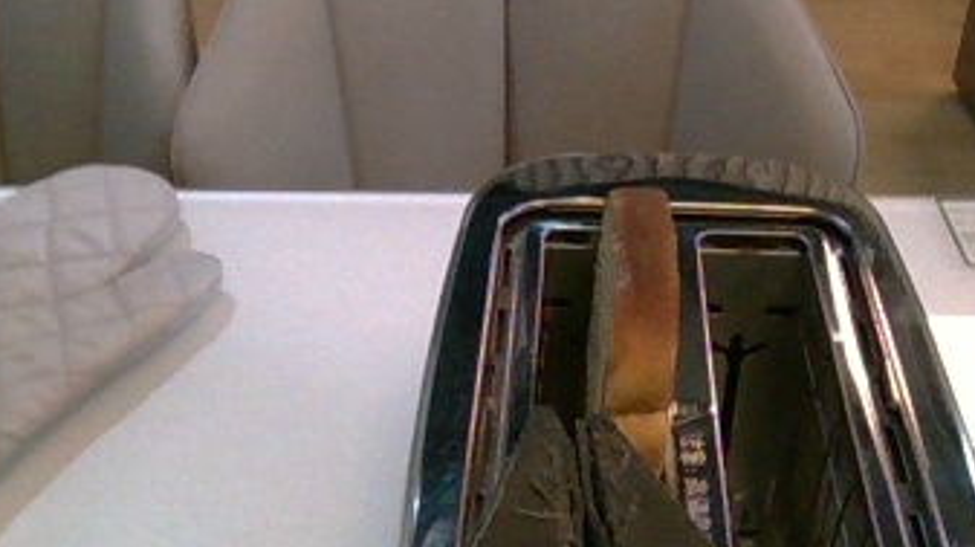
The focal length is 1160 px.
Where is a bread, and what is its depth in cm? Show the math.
Pixel: (637, 308)
Edges: (594, 332), (678, 336)
Size in the image = sqrt((678 - 594)^2 + (336 - 332)^2) = 84 px
Real size ≈ 2.3 cm
Distance from the camera = focal length * real size / size in the image = 1160 * 2.3 / 84 = 31.8 cm
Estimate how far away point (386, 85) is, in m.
0.901
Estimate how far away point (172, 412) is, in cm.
60.7
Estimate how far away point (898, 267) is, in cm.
38.5
